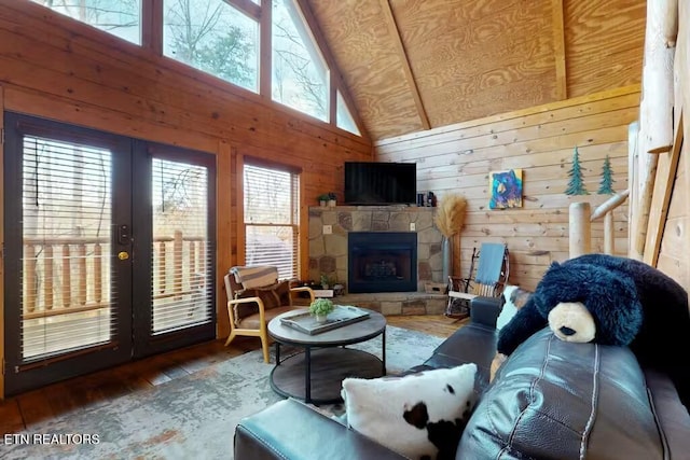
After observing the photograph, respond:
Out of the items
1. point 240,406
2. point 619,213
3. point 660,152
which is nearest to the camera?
point 660,152

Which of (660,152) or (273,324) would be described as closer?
(660,152)

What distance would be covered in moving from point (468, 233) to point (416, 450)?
13.3 feet

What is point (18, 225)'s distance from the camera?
2.31 m

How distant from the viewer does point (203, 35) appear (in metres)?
3.45

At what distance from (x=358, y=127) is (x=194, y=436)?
180 inches

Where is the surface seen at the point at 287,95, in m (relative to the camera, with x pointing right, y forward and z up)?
(-0.75, 4.27, 1.76)

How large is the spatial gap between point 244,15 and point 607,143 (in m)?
4.30

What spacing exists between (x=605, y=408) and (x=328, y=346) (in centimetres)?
169

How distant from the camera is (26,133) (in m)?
2.35

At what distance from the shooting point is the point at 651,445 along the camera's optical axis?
497 mm

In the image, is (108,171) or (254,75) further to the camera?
(254,75)

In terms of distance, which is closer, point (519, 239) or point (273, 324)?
point (273, 324)

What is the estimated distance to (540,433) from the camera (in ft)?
1.73

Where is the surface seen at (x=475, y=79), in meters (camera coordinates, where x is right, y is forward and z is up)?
(1.64, 4.09, 1.89)

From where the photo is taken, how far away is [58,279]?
2480mm

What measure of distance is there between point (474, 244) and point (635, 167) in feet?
7.56

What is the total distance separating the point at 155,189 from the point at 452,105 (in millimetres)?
3784

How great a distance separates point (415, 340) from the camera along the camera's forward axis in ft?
10.9

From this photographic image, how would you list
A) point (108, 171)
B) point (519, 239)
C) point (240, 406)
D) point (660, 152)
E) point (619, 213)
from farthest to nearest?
point (519, 239) → point (619, 213) → point (108, 171) → point (240, 406) → point (660, 152)

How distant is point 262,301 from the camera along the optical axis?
3227mm

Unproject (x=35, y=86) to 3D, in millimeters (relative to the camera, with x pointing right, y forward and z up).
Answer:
(-2277, 2398, 1053)

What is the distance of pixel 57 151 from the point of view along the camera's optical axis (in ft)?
8.17
